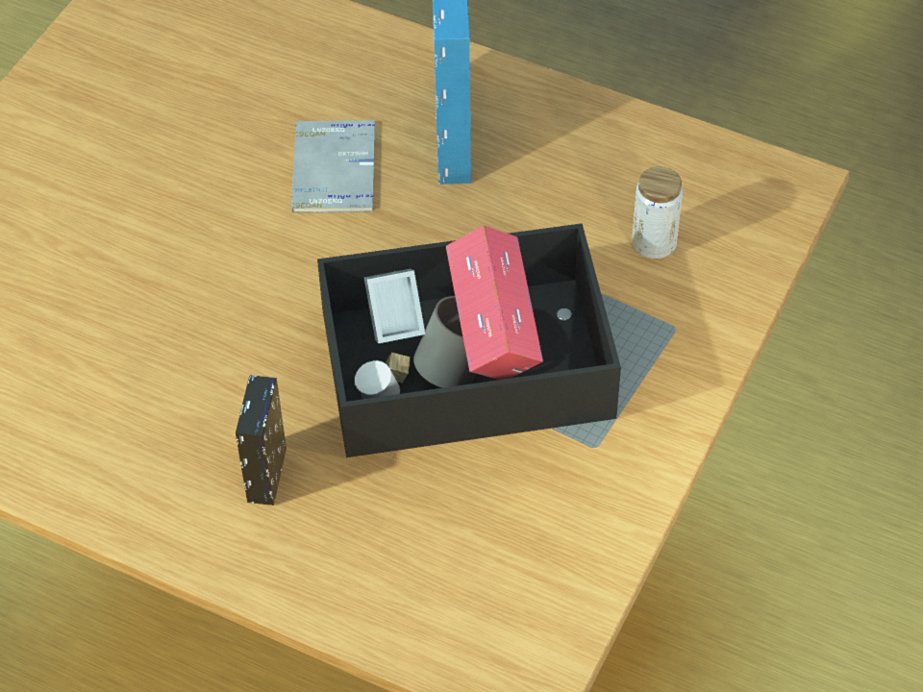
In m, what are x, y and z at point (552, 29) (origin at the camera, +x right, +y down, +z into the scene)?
(0.186, -0.649, 4.185)

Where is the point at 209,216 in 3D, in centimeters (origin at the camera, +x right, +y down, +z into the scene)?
(-38.1, -19.5, 307.9)

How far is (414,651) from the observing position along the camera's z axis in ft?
8.62

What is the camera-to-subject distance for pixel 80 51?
3295mm

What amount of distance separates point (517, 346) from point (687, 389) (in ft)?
0.97

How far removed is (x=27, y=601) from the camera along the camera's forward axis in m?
3.38

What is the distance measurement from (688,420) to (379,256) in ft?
1.61

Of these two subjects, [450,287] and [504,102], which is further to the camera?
[504,102]

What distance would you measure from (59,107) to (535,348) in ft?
3.13

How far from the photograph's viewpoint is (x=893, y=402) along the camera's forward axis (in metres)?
3.61

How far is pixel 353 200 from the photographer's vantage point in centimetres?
308.0

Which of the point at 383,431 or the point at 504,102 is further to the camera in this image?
the point at 504,102

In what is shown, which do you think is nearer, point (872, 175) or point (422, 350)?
point (422, 350)

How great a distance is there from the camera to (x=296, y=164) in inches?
123.04

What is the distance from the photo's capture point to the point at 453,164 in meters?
3.08

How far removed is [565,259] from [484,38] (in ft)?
4.34

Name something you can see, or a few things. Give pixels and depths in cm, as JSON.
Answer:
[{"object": "box", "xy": [493, 304], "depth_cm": 273.0}]

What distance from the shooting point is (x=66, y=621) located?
3.36 meters
